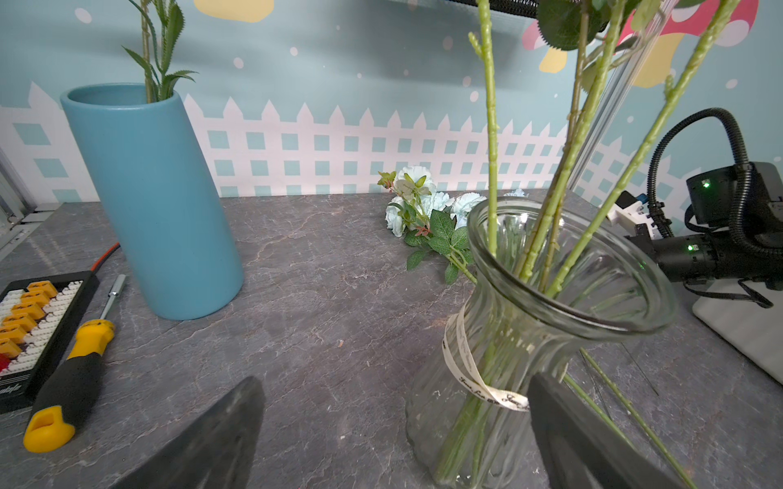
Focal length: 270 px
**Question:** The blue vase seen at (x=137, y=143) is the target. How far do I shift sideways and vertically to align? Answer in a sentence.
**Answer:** You'd go 197mm left and 53mm up.

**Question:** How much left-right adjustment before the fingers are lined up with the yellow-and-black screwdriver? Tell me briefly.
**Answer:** For the yellow-and-black screwdriver: 271mm left.

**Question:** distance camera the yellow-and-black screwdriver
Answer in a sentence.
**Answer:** I'd say 229mm.

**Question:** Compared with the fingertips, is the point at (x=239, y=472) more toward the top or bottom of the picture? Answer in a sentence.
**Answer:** The point at (x=239, y=472) is nearer the bottom of the picture than the fingertips.

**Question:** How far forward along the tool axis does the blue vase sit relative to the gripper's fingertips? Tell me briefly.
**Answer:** Close to 154mm.

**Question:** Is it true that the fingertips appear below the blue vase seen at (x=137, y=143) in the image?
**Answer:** Yes.

